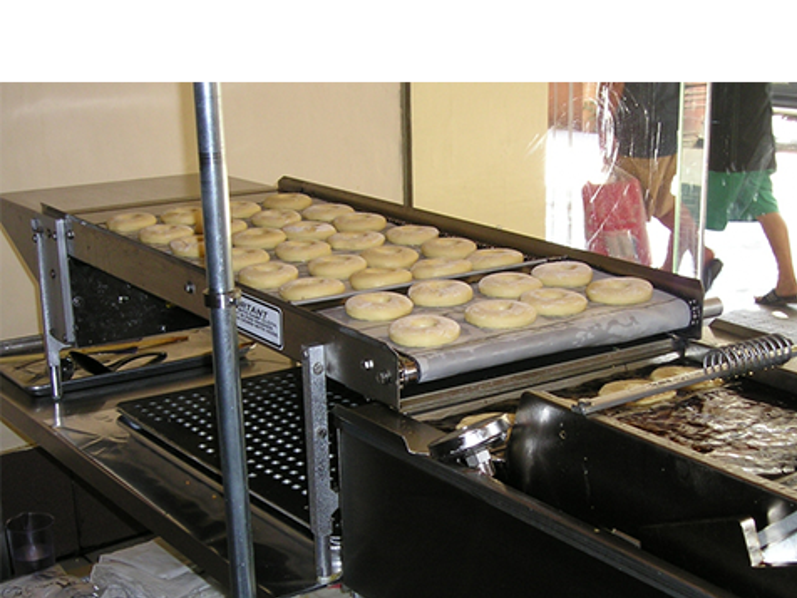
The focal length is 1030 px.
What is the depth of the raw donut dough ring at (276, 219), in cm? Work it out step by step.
Endpoints: (251, 218), (301, 220)
Real size ~ 9.7 cm
Size in the image = sqrt((301 - 251)**2 + (220 - 218)**2) = 50 px
Distance from the camera = focal length * real size / size in the image = 1030 * 9.7 / 50 = 199.8 cm
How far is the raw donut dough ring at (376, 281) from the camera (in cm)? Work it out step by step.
Endpoints: (349, 280), (411, 277)
Real size ~ 10.0 cm
Size in the image = sqrt((411 - 349)**2 + (280 - 277)**2) = 62 px
Distance from the camera = focal length * real size / size in the image = 1030 * 10.0 / 62 = 166.1 cm
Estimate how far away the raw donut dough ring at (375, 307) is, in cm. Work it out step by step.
Endpoints: (344, 307), (413, 307)
Real size ~ 10.0 cm
Size in the image = 413 - 344 = 69 px
Distance from the camera = focal length * real size / size in the image = 1030 * 10.0 / 69 = 149.3 cm
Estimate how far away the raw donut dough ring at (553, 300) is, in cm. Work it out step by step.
Endpoints: (520, 299), (588, 303)
Real size ~ 9.9 cm
Size in the image = sqrt((588 - 520)**2 + (303 - 299)**2) = 68 px
Distance from the camera = focal length * real size / size in the image = 1030 * 9.9 / 68 = 150.0 cm
